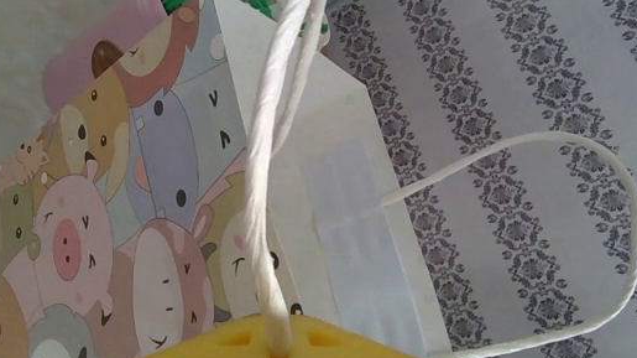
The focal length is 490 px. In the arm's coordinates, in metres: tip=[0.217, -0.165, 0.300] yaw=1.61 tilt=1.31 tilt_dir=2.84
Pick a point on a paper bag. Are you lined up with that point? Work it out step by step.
Paper bag: pixel (124, 231)
Where the gripper would land, going straight down: below the image
Gap right in the image ≈ 0.012 m
Gap up in the image ≈ 0.063 m
Image right, in the arm's axes = (cos(yaw), sin(yaw)) = (cos(1.61), sin(1.61)) = (-0.039, 0.999)
Image up, in the arm's axes = (-sin(yaw), cos(yaw)) = (-0.999, -0.039)
Move = gap right · image right + gap up · image up = 0.012 · (-0.039, 0.999) + 0.063 · (-0.999, -0.039) = (-0.063, 0.010) m
Target = tip + move = (0.217, -0.165) + (-0.063, 0.010) = (0.154, -0.155) m
Length of the move = √((-0.063)² + 0.010²) = 0.064 m
Lined up (within 0.02 m)? 0.064 ≥ 0.02, so no
